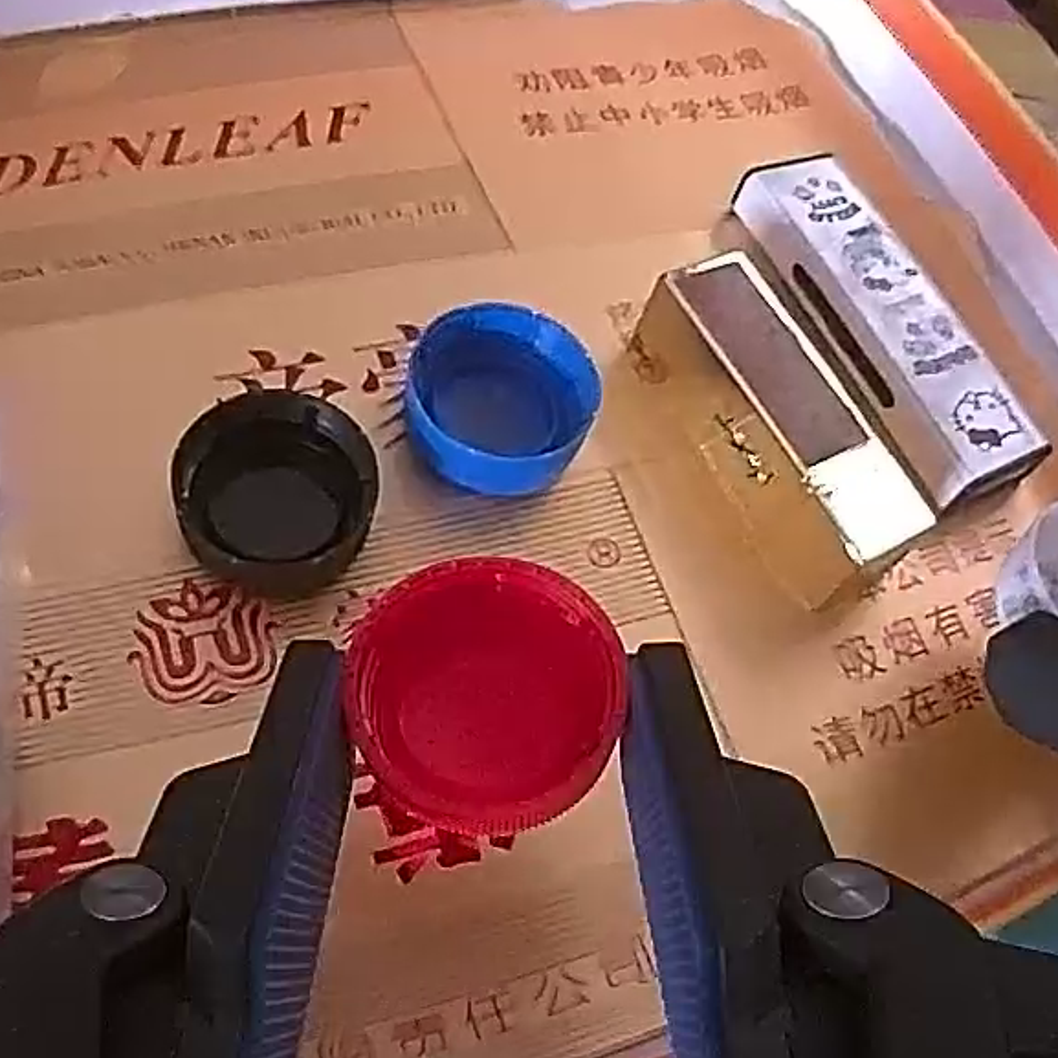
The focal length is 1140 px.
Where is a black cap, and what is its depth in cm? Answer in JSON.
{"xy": [274, 494], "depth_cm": 16.8}
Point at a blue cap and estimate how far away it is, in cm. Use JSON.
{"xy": [503, 396], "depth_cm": 18.9}
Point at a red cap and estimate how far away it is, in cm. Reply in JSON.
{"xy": [484, 699], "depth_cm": 12.0}
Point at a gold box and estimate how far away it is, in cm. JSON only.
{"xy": [793, 439], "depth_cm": 17.5}
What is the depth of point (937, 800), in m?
0.162
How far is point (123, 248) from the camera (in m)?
0.199
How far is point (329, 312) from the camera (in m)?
0.198
